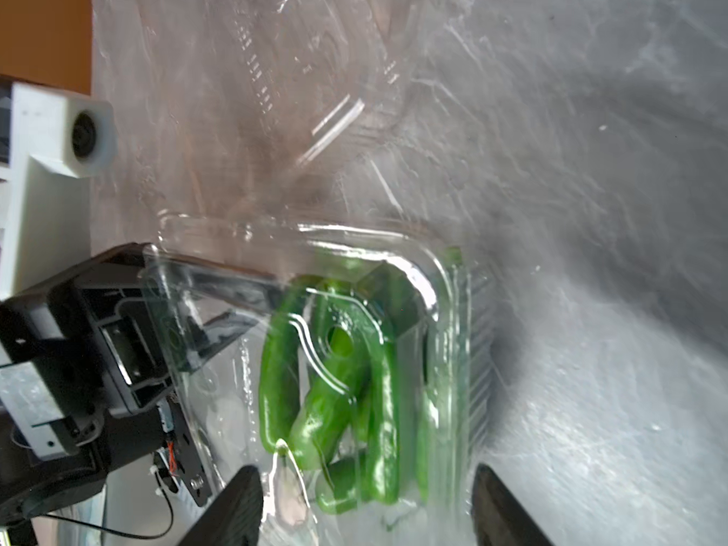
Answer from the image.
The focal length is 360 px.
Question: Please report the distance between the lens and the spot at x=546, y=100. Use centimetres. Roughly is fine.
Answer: 14 centimetres

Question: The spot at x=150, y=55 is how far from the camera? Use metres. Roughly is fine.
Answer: 0.34 metres

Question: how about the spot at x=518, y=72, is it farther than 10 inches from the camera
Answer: No

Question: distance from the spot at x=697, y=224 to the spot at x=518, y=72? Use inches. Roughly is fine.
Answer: 3 inches

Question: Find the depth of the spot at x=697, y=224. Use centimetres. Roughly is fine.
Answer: 12 centimetres

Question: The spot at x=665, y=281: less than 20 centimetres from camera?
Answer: Yes

